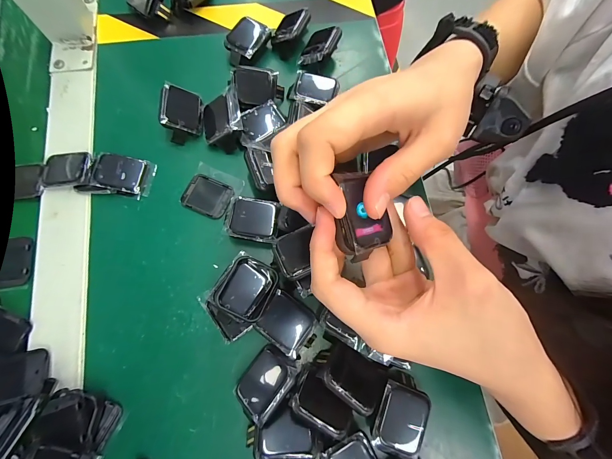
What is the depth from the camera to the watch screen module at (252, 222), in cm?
23.3
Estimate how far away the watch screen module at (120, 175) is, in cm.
24.6
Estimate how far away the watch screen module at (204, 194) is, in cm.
25.1
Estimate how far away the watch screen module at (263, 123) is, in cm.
25.7
